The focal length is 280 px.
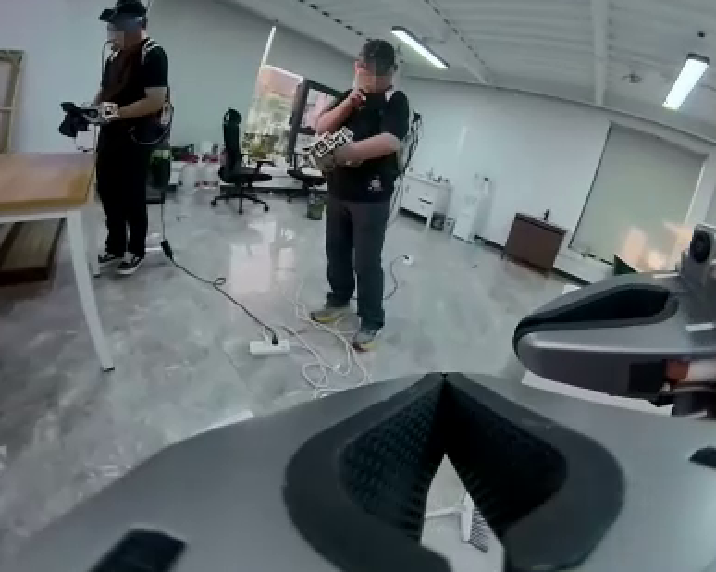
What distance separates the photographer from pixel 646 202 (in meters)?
2.620

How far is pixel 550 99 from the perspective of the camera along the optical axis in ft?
10.228

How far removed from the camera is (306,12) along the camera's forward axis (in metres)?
3.138

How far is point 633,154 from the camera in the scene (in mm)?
2557

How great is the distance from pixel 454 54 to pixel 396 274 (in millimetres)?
3330

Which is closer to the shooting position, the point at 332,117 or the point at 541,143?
the point at 332,117

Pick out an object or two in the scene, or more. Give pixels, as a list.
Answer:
- broom [474,522]

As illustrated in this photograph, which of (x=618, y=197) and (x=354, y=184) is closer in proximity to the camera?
(x=354, y=184)

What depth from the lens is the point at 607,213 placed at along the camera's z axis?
10.080 feet

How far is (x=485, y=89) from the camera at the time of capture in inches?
148.42

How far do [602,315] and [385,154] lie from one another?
1307mm

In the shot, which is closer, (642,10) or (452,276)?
(642,10)

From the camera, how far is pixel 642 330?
0.089 meters

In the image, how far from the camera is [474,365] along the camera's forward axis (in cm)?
167.1

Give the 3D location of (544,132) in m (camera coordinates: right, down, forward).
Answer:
(2.893, -2.447, 3.336)

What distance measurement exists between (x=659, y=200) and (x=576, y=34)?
2894 mm

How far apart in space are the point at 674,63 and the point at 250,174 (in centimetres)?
500.4

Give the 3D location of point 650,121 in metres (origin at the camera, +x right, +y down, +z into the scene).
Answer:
(4.219, -2.378, 2.189)
